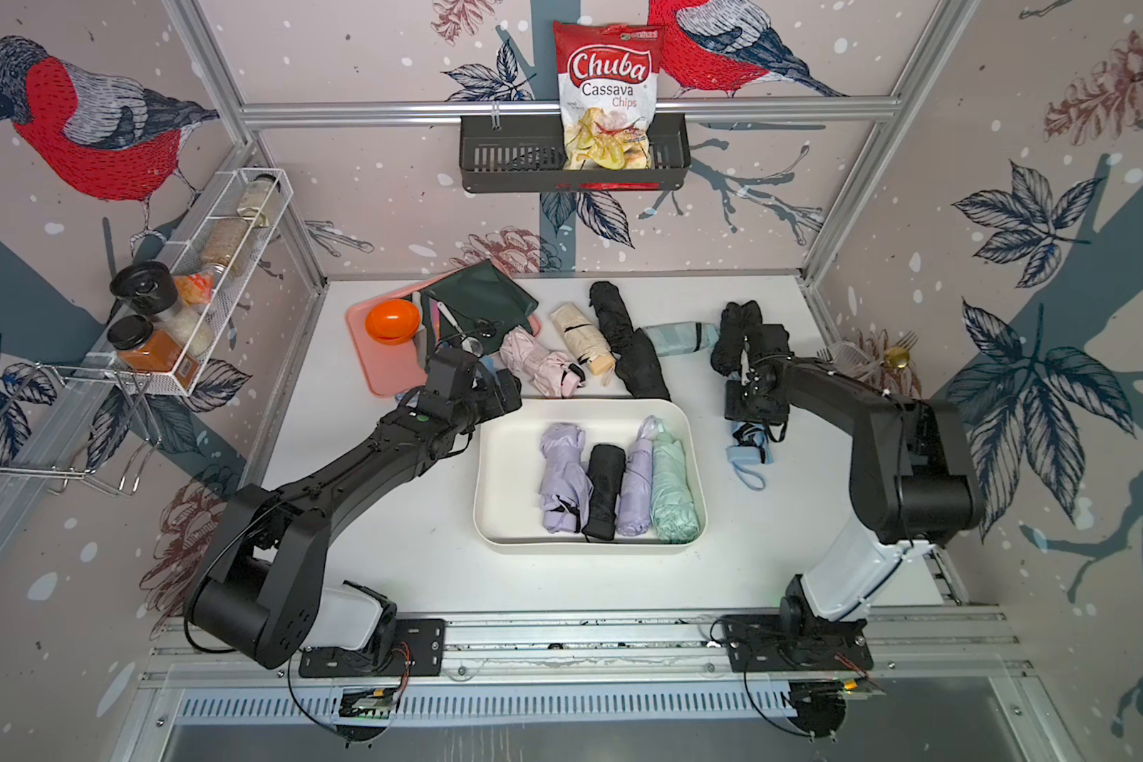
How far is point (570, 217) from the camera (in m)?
1.178
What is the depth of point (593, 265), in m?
1.267
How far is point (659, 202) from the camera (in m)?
1.159
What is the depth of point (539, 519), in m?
0.861
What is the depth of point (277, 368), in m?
1.131
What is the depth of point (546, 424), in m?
0.967
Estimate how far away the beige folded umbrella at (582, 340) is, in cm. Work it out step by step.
Actual span ≈ 18.3 cm
Edges: (556, 307), (609, 373)
Span in pixels = sqrt((609 - 556)^2 + (373 - 307)^2) = 85 px
Focal length ≈ 520 px
Depth = focal length * actual span / span in pixels = 520 * 18.3 / 85 = 112.0 cm
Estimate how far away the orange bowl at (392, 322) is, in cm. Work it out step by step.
Actual span ≈ 10.8 cm
Edges: (365, 322), (418, 322)
Span in pixels = 418 - 365 = 53 px
Depth = focal length * actual span / span in pixels = 520 * 10.8 / 53 = 106.0 cm
